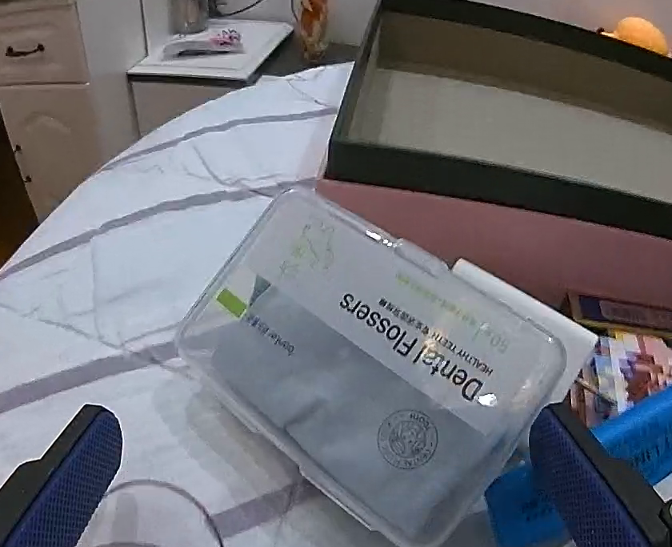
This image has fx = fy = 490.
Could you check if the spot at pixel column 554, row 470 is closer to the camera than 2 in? No
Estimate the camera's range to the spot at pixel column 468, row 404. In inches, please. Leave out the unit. 4.1
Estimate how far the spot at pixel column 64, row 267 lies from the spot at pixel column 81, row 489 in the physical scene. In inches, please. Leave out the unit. 4.6
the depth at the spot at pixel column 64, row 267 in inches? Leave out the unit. 6.9
